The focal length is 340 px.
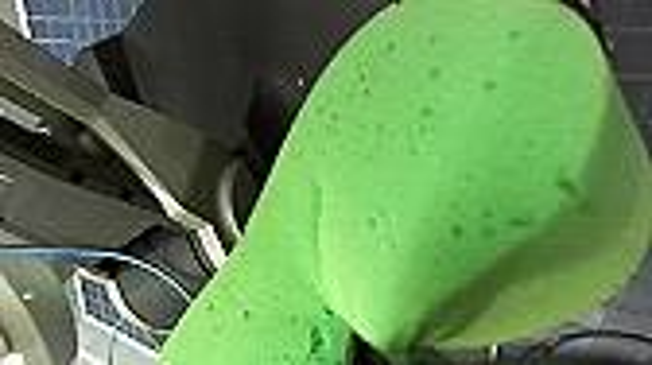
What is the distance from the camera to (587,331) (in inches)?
20.43

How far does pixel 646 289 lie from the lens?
0.478 metres

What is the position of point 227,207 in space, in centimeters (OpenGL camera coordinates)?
(-6.3, -1.6, -23.8)

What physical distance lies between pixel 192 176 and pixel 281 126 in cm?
8.5

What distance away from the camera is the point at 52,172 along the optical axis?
197 millimetres

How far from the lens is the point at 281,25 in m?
0.277

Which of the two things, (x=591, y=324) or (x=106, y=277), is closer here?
(x=106, y=277)

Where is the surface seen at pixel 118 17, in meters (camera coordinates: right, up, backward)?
(-0.428, 0.362, -0.725)

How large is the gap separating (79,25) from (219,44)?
2.259 ft

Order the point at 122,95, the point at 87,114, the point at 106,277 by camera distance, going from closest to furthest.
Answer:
1. the point at 87,114
2. the point at 106,277
3. the point at 122,95

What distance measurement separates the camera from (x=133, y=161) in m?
0.219

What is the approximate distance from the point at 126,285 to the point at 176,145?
0.142m

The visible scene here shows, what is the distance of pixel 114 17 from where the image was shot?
729mm

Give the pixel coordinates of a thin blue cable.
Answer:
(102, 254)

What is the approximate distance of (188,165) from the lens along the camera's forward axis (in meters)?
0.239

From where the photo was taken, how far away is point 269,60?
0.292m

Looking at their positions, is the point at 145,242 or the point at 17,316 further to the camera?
the point at 17,316
